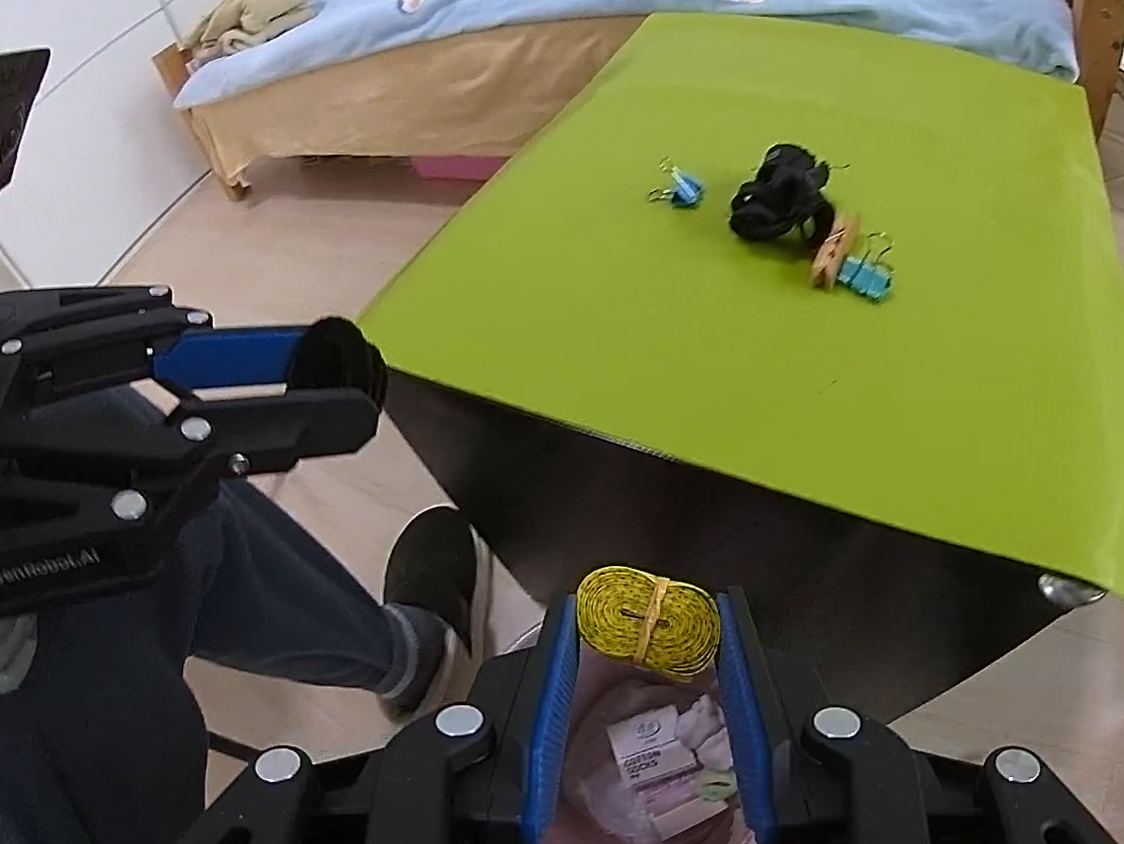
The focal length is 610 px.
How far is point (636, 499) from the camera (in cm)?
29.9
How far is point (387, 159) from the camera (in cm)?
125.3
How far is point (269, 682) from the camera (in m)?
0.608
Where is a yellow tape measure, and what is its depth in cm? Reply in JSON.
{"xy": [655, 622], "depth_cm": 11.5}
